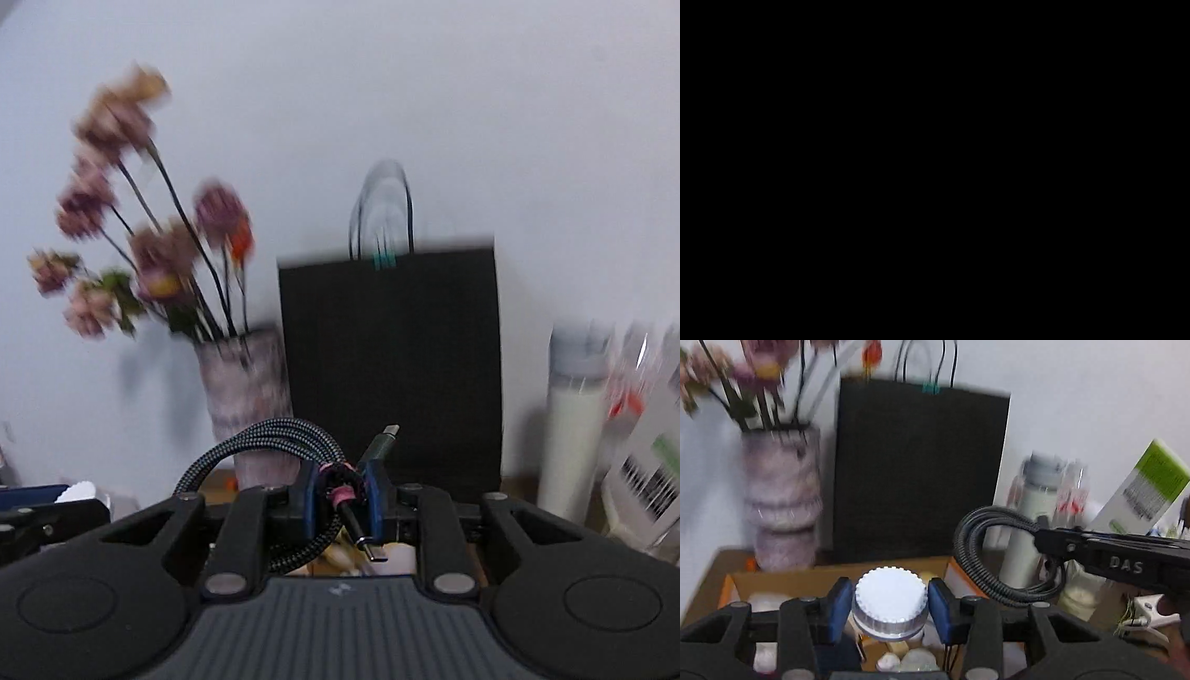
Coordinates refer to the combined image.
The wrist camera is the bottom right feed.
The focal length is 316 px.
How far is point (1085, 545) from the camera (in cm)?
21.5
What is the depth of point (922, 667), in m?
0.338
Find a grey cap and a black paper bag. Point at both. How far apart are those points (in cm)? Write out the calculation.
Grey cap: at (1044, 470), depth ≈ 44.2 cm
Black paper bag: at (916, 470), depth ≈ 46.7 cm
Offset across the image ≈ 19.8 cm
Depth offset = 46.7 - 44.2 = 2.5 cm
Total distance = sqrt(offset across the image^2 + depth offset^2) = sqrt(19.8^2 + 2.5^2) = 20.0 cm
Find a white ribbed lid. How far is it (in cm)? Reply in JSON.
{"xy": [889, 598], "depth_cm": 12.9}
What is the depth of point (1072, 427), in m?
0.596
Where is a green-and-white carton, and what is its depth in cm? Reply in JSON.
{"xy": [1147, 487], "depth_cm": 29.4}
